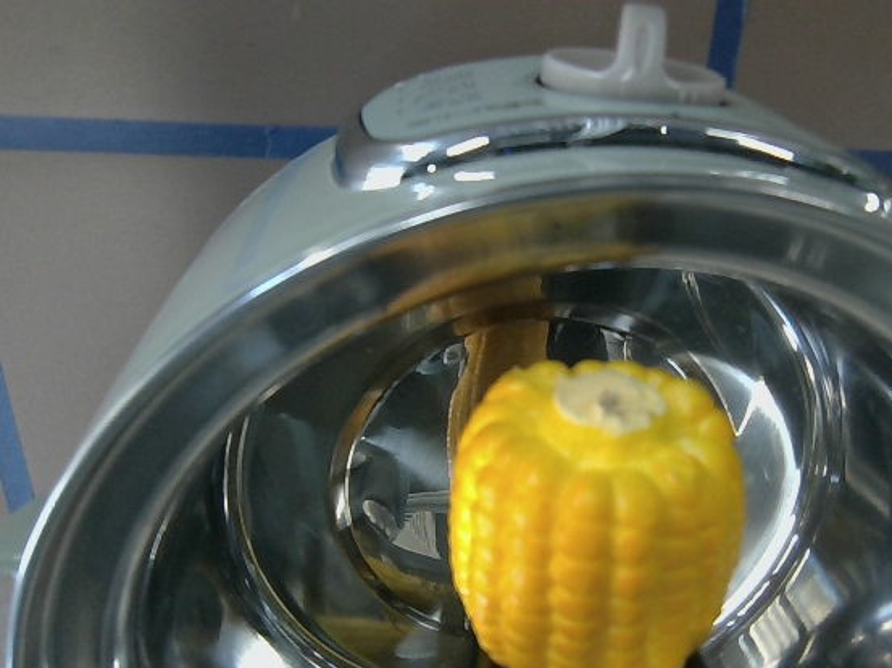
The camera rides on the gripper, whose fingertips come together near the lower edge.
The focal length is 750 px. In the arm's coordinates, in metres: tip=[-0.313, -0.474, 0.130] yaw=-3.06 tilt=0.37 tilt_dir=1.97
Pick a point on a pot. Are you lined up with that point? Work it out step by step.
Pot: pixel (160, 484)
Where the gripper would land: (509, 387)
Error right in the picture ~ -0.077 m
Error up in the picture ~ 0.048 m (measured in the arm's xy plane; from this camera angle, the point appears below the landing spot)
Picture right, in the arm's axes = (cos(yaw), sin(yaw)) = (cos(-3.06), sin(-3.06)) = (-0.997, -0.082)
Picture up, in the arm's axes = (-sin(yaw), cos(yaw)) = (0.082, -0.997)
Move = error right * picture right + error up * picture up = -0.077 * (-0.997, -0.082) + 0.048 * (0.082, -0.997) = (0.081, -0.042) m
Goal = tip + move = (-0.313, -0.474) + (0.081, -0.042) = (-0.232, -0.516) m
Distance to move = sqrt(0.081**2 + (-0.042)**2) = 0.091 m
Lined up (within 0.02 m)? 0.091 >= 0.02, so no
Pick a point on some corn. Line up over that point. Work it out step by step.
Corn: pixel (597, 515)
Where the gripper would land: (509, 387)
Error right in the picture ~ -0.004 m
Error up in the picture ~ 0.060 m (measured in the arm's xy plane; from this camera angle, the point appears below the landing spot)
Picture right, in the arm's axes = (cos(yaw), sin(yaw)) = (cos(-3.06), sin(-3.06)) = (-0.997, -0.082)
Picture up, in the arm's axes = (-sin(yaw), cos(yaw)) = (0.082, -0.997)
Move = error right * picture right + error up * picture up = -0.004 * (-0.997, -0.082) + 0.060 * (0.082, -0.997) = (0.009, -0.059) m
Goal = tip + move = (-0.313, -0.474) + (0.009, -0.059) = (-0.304, -0.533) m
Distance to move = sqrt(0.009**2 + (-0.059)**2) = 0.060 m
Lined up already (within 0.02 m)? 0.060 >= 0.02, so no
